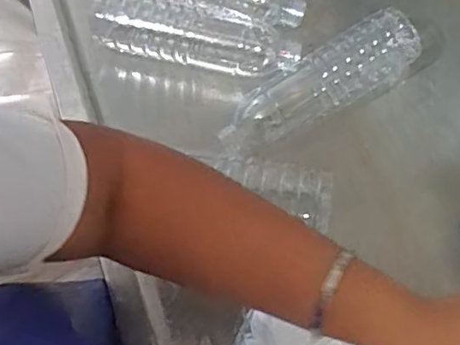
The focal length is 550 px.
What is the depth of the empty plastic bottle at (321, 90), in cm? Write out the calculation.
Edges: (221, 146), (416, 29)
Actual size ≈ 21.4 cm
Apparent size = sqrt((416 - 221)^2 + (146 - 29)^2) = 227 px
Depth = focal length * actual size / apparent size = 550 * 21.4 / 227 = 51.9 cm
